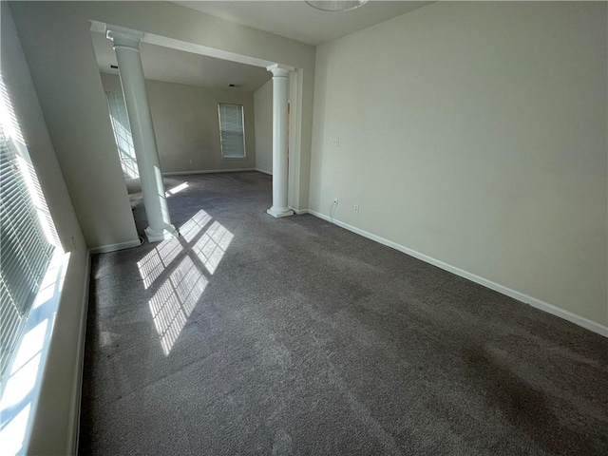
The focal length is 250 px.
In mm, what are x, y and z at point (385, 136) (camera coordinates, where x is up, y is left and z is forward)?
(1064, -943, 2896)

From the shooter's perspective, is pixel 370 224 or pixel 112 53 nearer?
pixel 370 224

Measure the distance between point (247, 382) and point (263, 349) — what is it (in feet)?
0.77

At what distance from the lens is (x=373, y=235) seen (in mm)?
3316

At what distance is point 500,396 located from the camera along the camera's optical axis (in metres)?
1.35

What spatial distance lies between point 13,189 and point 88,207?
1331 millimetres

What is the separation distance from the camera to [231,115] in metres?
7.95

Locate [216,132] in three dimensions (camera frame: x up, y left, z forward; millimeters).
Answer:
(2969, 2733, 7762)

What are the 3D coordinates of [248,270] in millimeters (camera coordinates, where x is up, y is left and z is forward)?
(-420, 552, 2479)

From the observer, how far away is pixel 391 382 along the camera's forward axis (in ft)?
4.63

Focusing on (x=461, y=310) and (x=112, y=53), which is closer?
(x=461, y=310)

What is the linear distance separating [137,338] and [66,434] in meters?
0.63

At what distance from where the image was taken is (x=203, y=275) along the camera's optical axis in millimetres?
2375

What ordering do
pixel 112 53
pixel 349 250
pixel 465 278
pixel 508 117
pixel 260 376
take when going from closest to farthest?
pixel 260 376, pixel 508 117, pixel 465 278, pixel 349 250, pixel 112 53

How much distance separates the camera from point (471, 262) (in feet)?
7.97

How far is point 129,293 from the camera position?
2068 millimetres

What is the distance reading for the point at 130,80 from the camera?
245cm

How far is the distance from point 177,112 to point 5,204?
23.0ft

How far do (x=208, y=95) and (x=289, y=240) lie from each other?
637 centimetres

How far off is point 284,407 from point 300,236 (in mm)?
2252

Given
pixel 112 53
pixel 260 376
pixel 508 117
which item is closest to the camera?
pixel 260 376

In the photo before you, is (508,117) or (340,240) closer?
(508,117)

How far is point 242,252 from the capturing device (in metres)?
2.84
